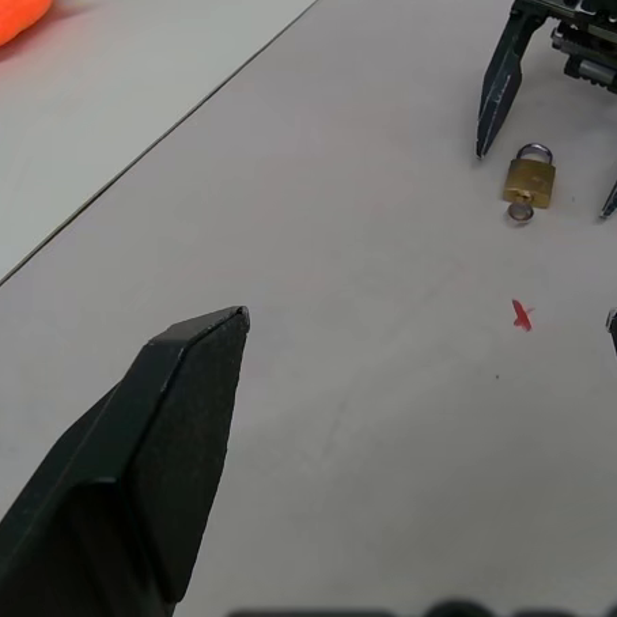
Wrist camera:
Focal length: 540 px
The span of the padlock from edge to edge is 0.022 m.
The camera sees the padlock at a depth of 0.261 m.
